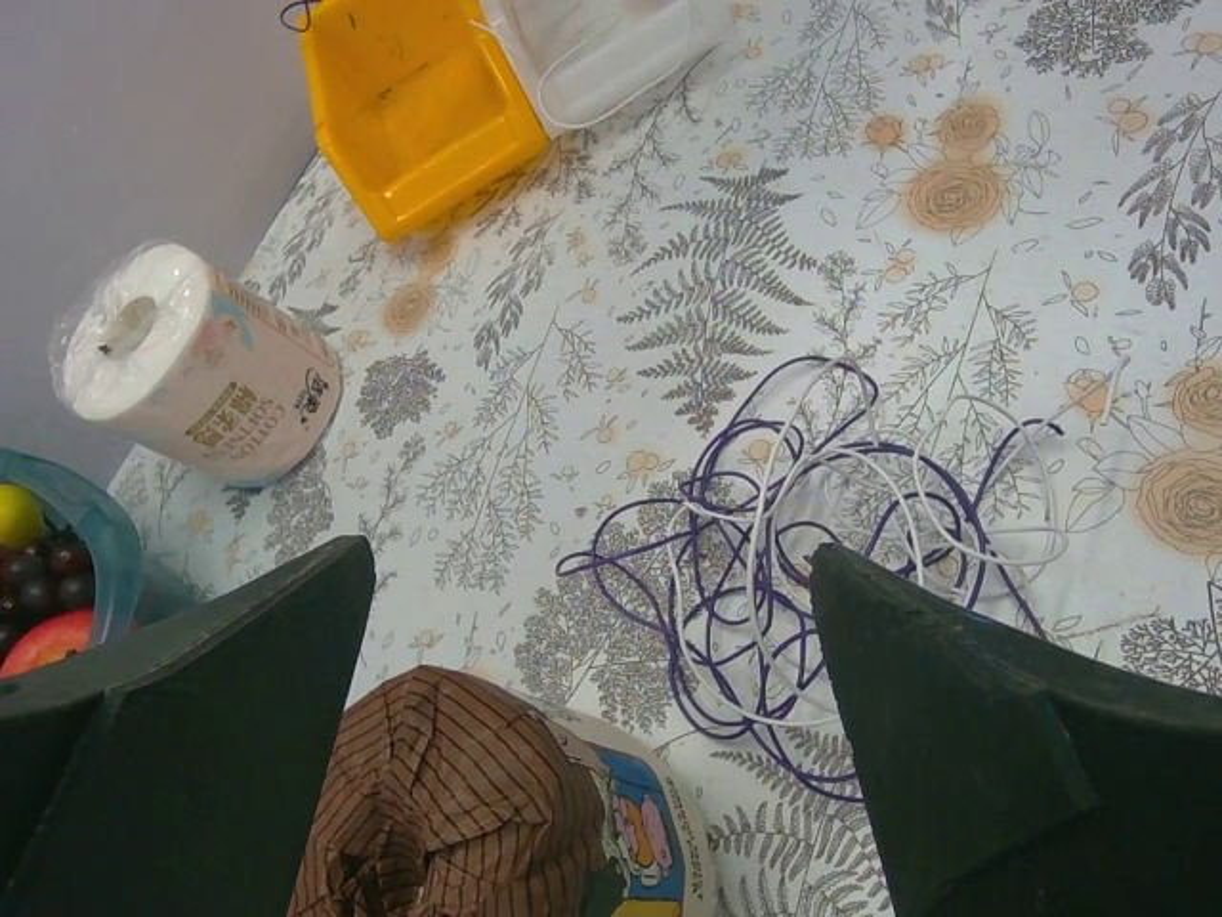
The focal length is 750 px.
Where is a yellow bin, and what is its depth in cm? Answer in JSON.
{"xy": [426, 115], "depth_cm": 53.7}
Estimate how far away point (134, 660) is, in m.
0.085
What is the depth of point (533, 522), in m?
0.379
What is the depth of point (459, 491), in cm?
40.5
